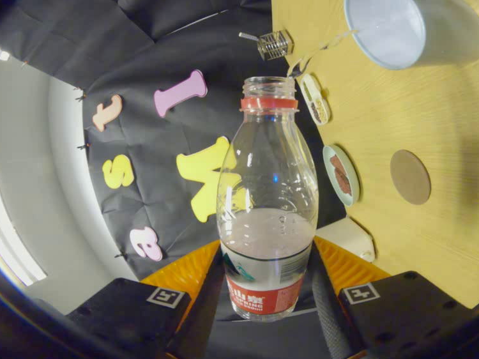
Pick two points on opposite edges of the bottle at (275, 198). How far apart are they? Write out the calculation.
Actual span ≈ 5.3 cm
Opposite edges: (217, 196), (318, 201)
Span in the image = √((318 - 217)² + (201 - 196)²) = 101 px
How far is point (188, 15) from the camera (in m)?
0.796
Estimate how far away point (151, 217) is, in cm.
96.6
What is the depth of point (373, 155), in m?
0.427
